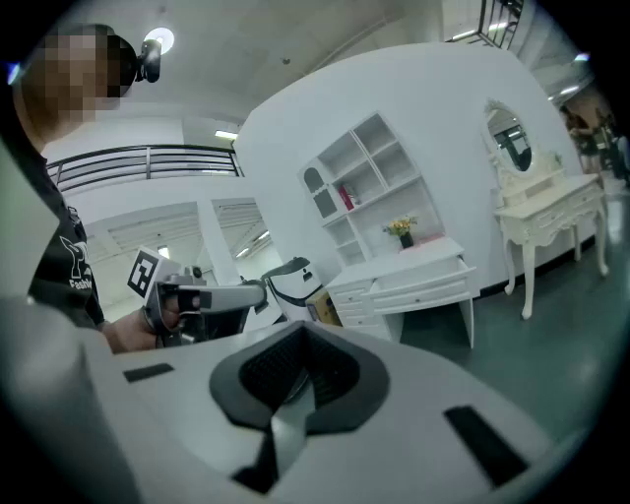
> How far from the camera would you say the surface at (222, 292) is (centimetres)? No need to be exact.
approx. 14 centimetres
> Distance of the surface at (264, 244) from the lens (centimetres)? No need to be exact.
approx. 541 centimetres
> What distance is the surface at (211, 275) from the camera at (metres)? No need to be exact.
approx. 6.31 metres
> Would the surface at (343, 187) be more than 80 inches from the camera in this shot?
no
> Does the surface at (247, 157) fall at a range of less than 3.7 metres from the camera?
yes
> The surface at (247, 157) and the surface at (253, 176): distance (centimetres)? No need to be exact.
approx. 43 centimetres
